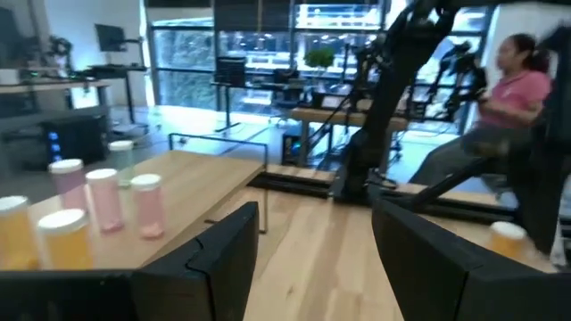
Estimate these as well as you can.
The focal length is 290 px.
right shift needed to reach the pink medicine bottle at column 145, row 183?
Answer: no
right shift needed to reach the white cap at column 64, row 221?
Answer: no
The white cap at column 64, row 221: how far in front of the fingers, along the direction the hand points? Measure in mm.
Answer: 79 mm
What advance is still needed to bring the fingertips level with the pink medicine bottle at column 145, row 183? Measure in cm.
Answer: 14.9 cm
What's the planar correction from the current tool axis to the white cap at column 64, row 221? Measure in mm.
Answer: left by 169 mm and down by 53 mm
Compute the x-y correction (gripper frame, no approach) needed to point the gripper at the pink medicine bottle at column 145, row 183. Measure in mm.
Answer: left by 144 mm and down by 54 mm
